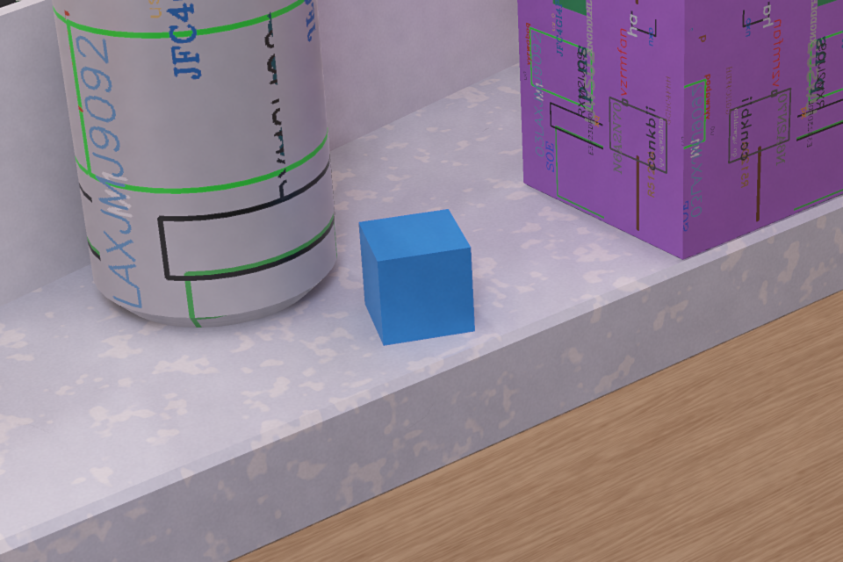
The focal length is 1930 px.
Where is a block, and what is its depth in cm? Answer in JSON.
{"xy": [417, 277], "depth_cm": 46.5}
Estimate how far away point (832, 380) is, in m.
2.139
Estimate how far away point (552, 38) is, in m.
0.518
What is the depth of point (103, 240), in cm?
48.0
